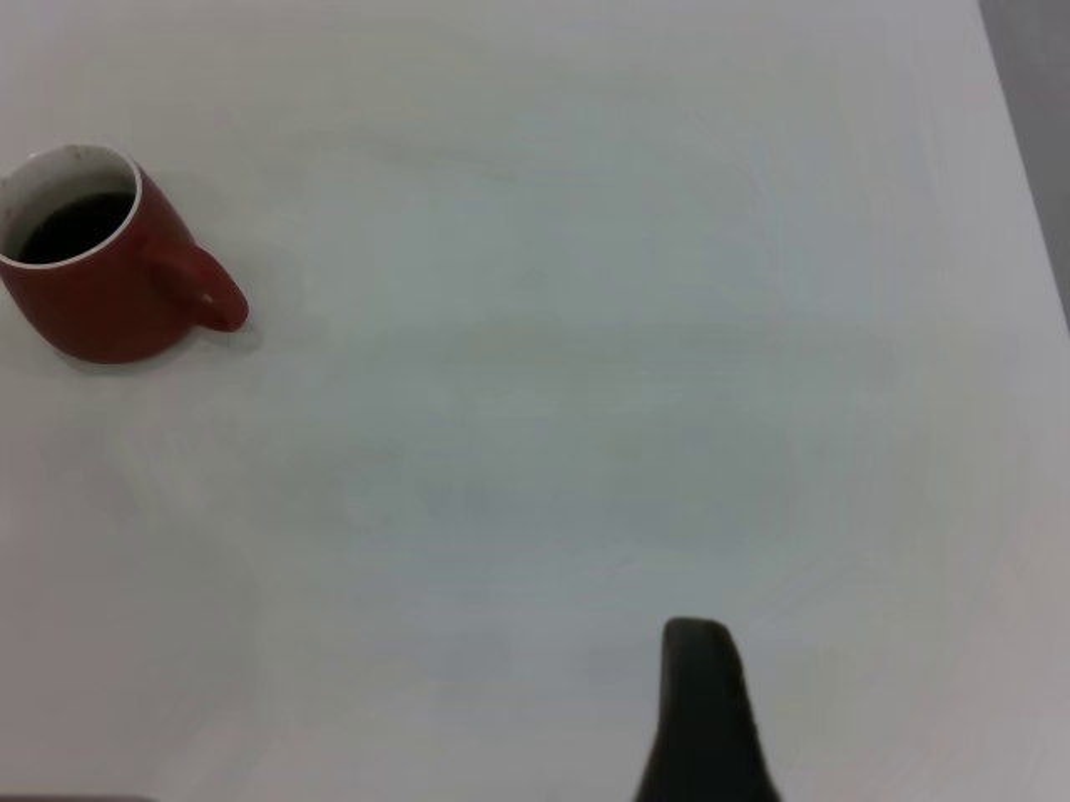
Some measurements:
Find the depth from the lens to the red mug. 52.5 centimeters
